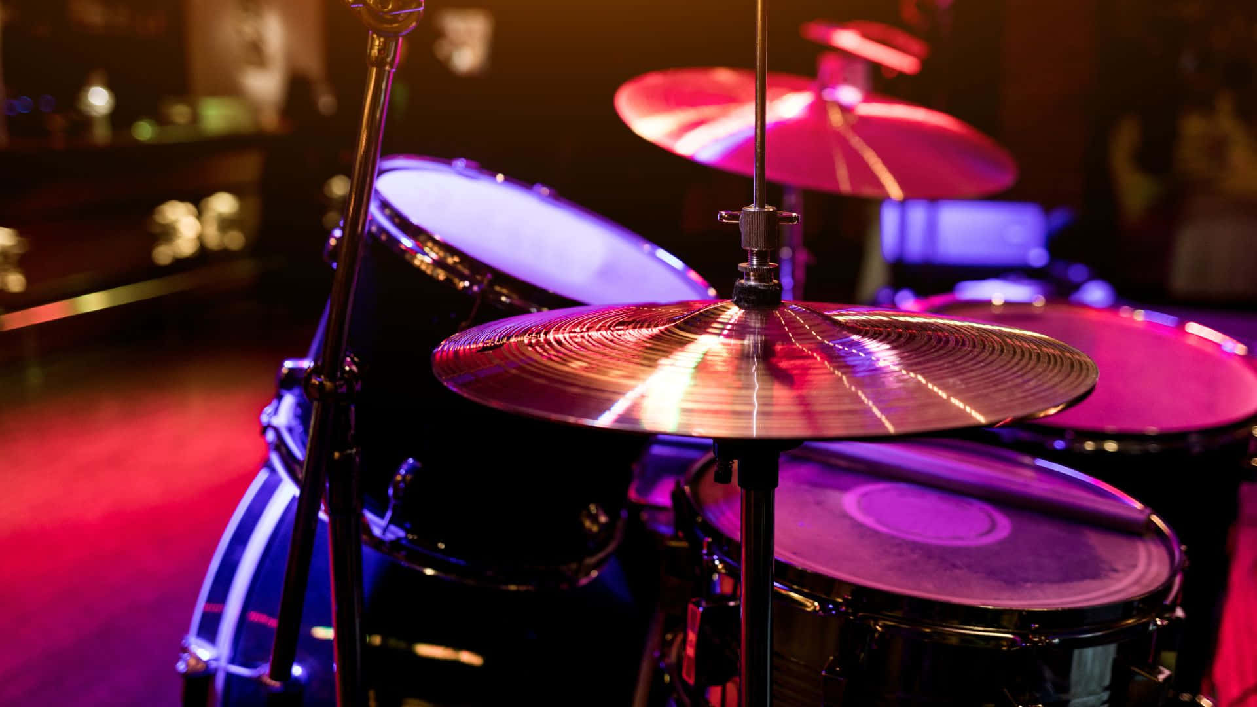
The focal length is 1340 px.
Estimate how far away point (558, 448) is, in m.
1.202
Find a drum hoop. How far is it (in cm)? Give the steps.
Location: (943, 611)
Edges: (679, 529), (1162, 623)
Size in pixels = √((1162 - 679)² + (623 - 529)²) = 492 px
Physical size ≈ 35.5 cm
Depth = focal length · physical size / size in pixels = 1340 · 35.5 / 492 = 96.7 cm
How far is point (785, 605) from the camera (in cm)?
100.0
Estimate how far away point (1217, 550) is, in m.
1.288
